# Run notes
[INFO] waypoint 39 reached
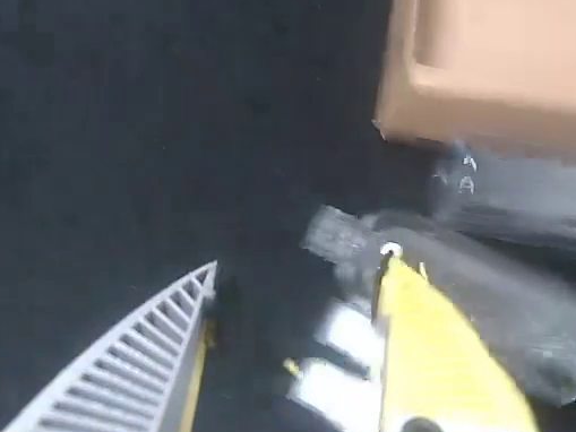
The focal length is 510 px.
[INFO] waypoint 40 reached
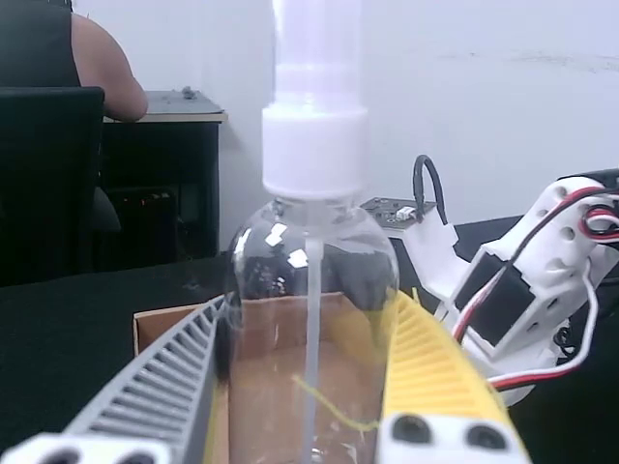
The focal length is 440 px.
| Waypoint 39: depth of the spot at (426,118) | 0.200 m |
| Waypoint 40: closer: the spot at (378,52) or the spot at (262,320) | the spot at (262,320) |
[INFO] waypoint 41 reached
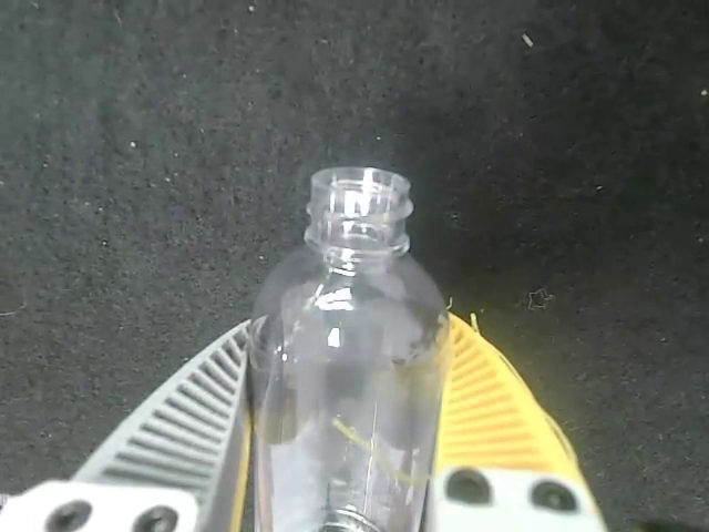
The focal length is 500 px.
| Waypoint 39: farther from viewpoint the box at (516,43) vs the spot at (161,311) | the box at (516,43) |
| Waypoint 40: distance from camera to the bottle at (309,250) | 0.094 m |
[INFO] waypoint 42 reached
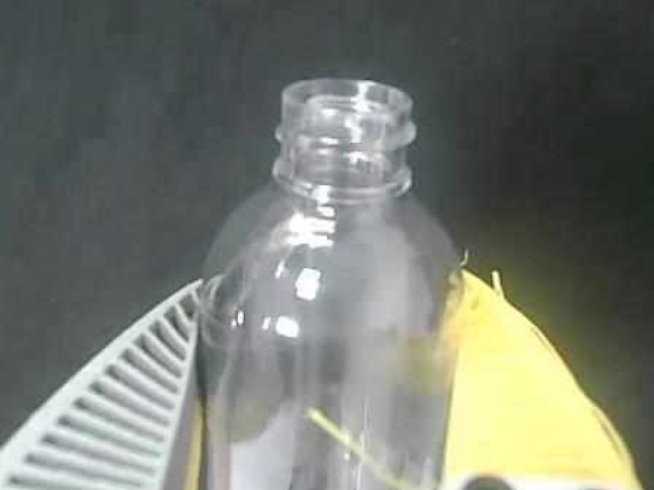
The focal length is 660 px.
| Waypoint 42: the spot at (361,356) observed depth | 0.100 m |
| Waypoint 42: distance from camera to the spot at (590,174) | 0.190 m |
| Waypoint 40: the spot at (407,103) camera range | 1.047 m |
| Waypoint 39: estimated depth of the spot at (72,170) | 0.220 m |
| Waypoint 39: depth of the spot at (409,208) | 0.222 m |
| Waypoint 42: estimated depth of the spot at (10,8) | 0.209 m |
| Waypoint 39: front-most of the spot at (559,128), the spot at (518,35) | the spot at (559,128) |
